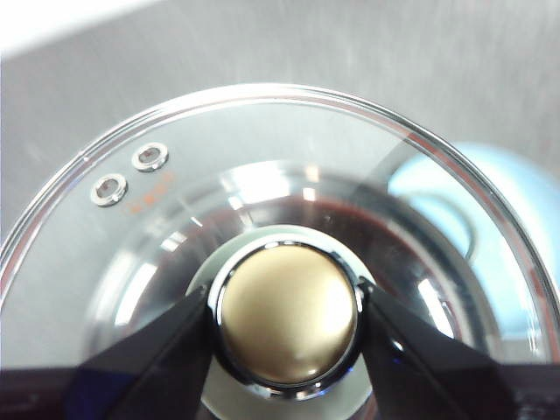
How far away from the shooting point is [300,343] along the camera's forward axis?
101 mm

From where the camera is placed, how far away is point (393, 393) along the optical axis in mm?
95

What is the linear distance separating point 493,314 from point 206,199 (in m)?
0.127

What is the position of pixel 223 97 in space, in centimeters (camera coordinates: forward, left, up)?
(18.7, 3.0, 5.3)

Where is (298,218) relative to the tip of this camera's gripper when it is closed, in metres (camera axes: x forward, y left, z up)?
(0.041, -0.005, 0.023)

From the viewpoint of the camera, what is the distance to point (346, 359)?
0.330 ft

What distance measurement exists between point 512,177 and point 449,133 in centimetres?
9.0

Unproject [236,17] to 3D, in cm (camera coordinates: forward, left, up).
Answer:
(60.3, 7.5, 29.1)

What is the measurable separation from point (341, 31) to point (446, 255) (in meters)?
0.508

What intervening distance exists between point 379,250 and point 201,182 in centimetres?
8.5

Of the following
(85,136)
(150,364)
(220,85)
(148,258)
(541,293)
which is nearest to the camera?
(150,364)

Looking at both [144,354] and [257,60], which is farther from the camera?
[257,60]

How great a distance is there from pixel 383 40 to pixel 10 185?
51.5 centimetres

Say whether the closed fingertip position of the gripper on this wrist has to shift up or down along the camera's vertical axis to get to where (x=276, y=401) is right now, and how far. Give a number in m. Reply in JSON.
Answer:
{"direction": "down", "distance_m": 0.025}

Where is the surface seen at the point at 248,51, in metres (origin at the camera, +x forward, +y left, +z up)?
(0.566, 0.053, 0.227)

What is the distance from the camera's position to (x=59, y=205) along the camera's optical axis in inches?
6.72

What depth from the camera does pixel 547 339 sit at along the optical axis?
0.478ft

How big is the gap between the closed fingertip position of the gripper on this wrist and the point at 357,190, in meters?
0.064

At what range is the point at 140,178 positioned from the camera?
181mm

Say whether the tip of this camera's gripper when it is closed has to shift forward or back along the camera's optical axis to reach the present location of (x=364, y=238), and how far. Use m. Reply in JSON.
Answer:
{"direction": "forward", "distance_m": 0.037}

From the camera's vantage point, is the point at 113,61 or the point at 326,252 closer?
the point at 326,252

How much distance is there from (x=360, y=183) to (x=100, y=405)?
0.137 m

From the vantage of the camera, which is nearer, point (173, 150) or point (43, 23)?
point (173, 150)

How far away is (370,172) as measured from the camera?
0.178m

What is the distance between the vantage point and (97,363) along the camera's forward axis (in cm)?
8.1

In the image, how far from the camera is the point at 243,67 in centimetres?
54.9

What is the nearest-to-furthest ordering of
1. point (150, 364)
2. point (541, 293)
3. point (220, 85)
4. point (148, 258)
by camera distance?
point (150, 364)
point (541, 293)
point (148, 258)
point (220, 85)
